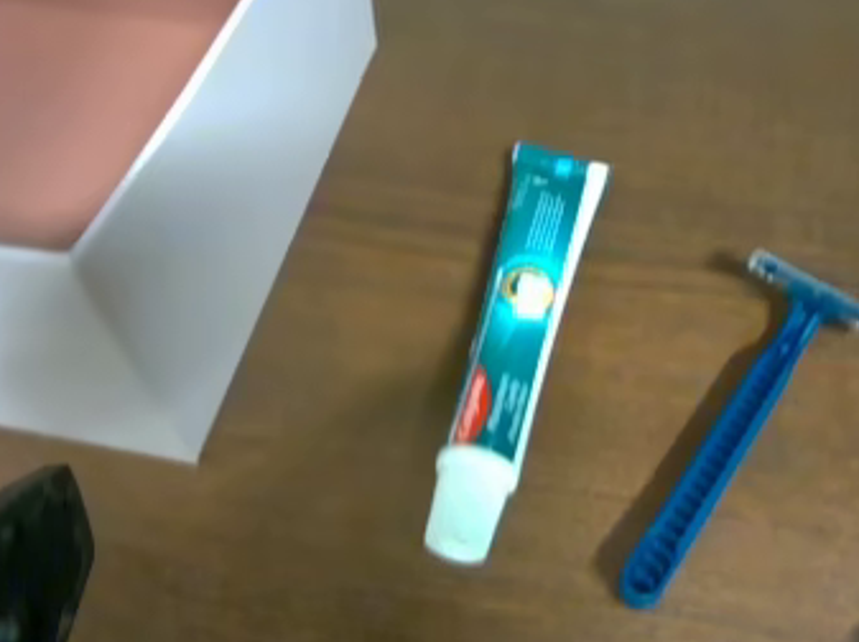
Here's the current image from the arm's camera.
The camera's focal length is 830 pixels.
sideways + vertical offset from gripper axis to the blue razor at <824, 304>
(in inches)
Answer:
Right 4.1 inches; down 2.4 inches
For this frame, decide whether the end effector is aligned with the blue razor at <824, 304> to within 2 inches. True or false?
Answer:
False
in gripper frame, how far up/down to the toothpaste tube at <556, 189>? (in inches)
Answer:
Down 1.6 inches
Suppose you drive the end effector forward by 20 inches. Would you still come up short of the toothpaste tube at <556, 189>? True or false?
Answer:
False
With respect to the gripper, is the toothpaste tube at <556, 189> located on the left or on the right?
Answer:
Right
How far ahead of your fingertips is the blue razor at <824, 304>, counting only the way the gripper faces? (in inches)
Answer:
5.8 inches
